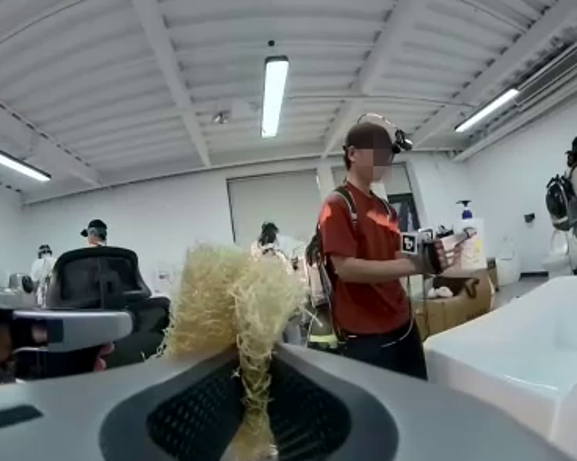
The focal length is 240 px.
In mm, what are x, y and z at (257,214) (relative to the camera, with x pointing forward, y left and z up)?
(3669, 477, 259)

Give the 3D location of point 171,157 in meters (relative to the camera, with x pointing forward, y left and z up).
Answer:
(3.258, 1.769, 1.122)

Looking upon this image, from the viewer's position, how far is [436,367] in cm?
91.2

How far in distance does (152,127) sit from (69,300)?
262.9cm

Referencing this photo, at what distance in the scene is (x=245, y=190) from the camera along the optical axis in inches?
145.57

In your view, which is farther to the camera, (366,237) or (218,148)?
(218,148)

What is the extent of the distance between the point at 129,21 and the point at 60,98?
1141mm

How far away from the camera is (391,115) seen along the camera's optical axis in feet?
10.237

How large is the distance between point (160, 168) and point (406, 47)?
3563 millimetres

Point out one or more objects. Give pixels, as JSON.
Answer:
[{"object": "straw-coloured fibre scrubber", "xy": [228, 295]}]

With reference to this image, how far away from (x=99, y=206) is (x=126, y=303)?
12.125ft

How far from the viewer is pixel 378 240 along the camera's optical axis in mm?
888

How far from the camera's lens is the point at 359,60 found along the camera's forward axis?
2.035 metres

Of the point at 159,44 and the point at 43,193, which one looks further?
the point at 43,193

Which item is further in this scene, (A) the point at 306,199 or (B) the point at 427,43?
(A) the point at 306,199

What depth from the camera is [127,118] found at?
2131 millimetres

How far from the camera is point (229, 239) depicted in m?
3.487

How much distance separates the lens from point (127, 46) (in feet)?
4.275
